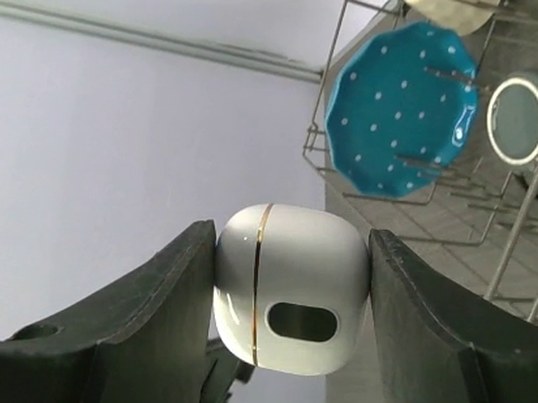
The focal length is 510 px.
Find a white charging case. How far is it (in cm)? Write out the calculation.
Location: (292, 264)
Endpoints: (274, 369), (303, 208)
Size in pixels = √((303 − 274)² + (369 − 208)²) = 164 px
Real size ≈ 4.8 cm
Distance = focal length × real size ÷ size in pixels = 510 × 4.8 ÷ 164 = 14.9 cm
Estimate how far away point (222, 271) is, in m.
0.140
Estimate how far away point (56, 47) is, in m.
0.944
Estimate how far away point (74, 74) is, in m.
0.947
